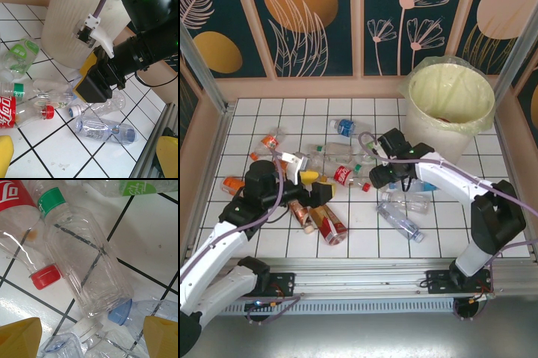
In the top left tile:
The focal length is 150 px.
the blue-tinted bottle near (107,129) from gripper fingertips - 27.3 centimetres
fingertips to the red-label bottle near (0,111) - 21.1 centimetres
